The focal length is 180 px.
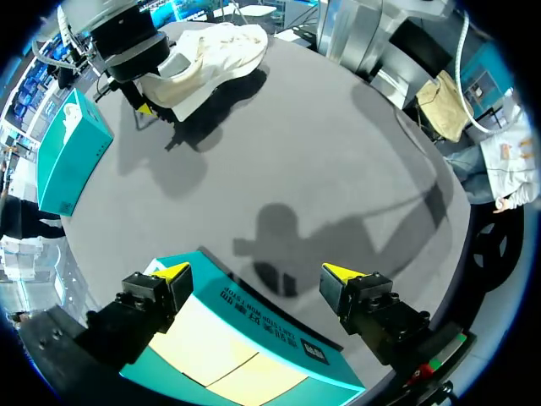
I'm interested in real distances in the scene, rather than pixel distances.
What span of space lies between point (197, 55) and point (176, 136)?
19.5cm

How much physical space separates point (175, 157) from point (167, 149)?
34mm

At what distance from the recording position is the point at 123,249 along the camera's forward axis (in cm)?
29.9

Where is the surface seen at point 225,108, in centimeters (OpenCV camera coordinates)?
(-8.9, -21.0, 35.4)

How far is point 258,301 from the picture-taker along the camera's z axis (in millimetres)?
276

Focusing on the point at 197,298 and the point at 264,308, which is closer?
the point at 197,298

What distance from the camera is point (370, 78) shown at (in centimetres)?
64.8

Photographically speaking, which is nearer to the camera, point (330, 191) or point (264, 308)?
point (264, 308)

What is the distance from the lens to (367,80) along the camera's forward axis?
643 mm

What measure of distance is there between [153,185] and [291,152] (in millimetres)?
292

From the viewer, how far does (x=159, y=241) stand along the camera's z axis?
0.995ft

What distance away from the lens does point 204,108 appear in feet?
1.166

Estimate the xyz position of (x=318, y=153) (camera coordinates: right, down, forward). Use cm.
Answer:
(10.5, -9.7, 33.3)

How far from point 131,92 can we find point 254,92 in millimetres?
274

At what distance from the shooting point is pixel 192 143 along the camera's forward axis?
1.113 ft

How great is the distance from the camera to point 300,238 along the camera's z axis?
30.5 cm

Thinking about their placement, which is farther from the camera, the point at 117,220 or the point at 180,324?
the point at 117,220
